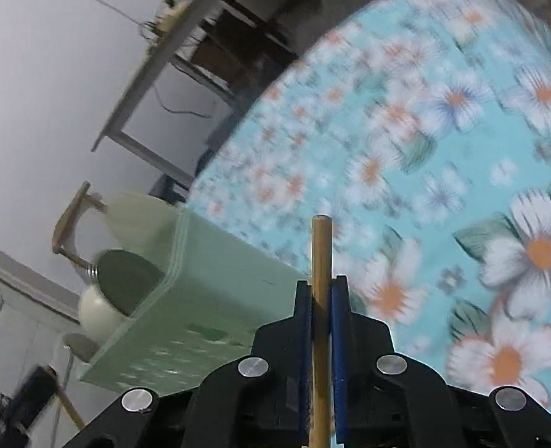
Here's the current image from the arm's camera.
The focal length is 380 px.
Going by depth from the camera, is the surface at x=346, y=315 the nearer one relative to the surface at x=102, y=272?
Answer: Yes.
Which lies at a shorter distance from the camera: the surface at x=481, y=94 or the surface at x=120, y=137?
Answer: The surface at x=481, y=94.
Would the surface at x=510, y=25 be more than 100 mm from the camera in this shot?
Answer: Yes.
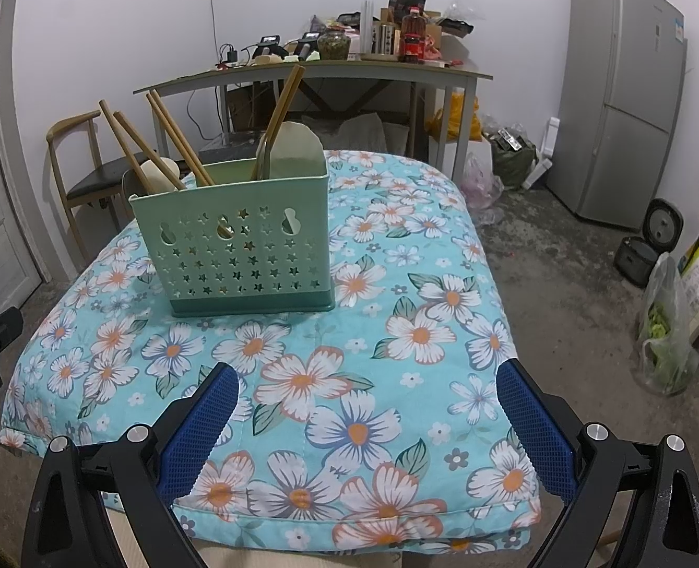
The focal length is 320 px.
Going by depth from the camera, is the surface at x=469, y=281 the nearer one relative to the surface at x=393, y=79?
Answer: Yes.
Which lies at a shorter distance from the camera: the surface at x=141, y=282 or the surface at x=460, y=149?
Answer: The surface at x=141, y=282.
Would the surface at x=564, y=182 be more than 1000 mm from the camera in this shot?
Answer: Yes.
